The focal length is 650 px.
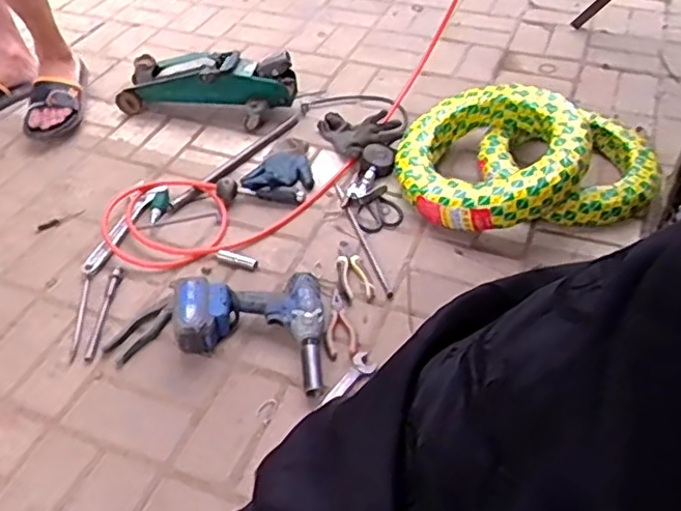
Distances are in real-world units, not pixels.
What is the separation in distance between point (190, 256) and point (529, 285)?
997 mm

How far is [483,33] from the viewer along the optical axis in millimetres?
2020

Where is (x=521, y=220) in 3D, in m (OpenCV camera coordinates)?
(0.339, -0.066, 1.218)

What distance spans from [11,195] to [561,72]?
1.46 m

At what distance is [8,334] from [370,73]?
1.15 metres

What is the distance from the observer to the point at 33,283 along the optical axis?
1.20 m

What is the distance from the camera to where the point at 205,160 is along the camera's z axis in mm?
1515

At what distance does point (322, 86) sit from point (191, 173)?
47.2 centimetres

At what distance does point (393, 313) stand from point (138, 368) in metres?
0.43

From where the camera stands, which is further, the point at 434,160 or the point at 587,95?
the point at 587,95

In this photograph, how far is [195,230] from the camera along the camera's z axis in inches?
51.41

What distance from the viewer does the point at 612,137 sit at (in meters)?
1.42

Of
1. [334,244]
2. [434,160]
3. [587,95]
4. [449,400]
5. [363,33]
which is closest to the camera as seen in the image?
[449,400]

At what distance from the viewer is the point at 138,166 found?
1468mm

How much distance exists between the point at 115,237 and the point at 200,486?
547 millimetres

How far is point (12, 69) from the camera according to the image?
5.358 feet

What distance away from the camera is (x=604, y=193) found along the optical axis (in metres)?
1.26

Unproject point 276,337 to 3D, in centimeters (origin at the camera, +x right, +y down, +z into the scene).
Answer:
(-10.7, 13.6, 108.6)

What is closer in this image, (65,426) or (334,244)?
(65,426)

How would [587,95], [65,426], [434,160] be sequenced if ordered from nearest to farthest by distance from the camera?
[65,426] < [434,160] < [587,95]

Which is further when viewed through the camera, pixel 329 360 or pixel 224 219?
pixel 224 219

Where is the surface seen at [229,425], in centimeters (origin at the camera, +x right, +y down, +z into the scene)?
(-16.6, 25.5, 98.1)

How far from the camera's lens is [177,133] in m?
1.57
